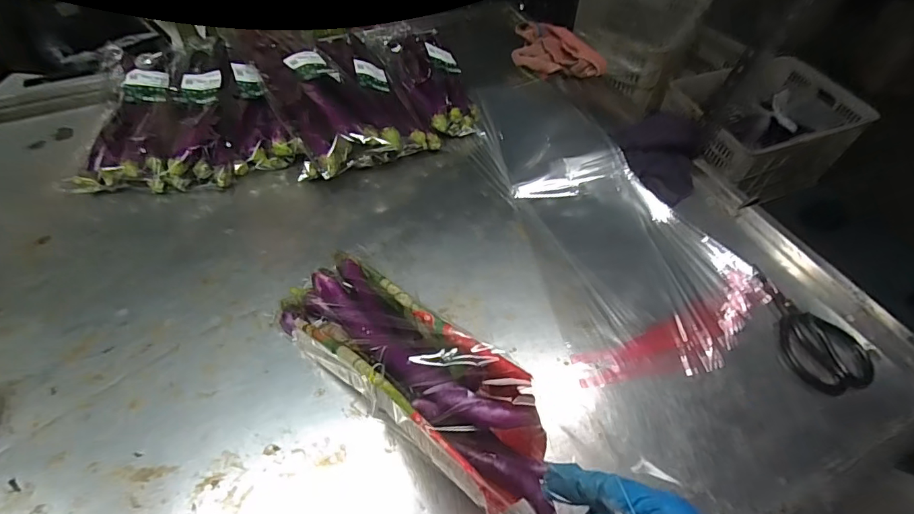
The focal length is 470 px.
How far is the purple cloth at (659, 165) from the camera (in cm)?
76.0
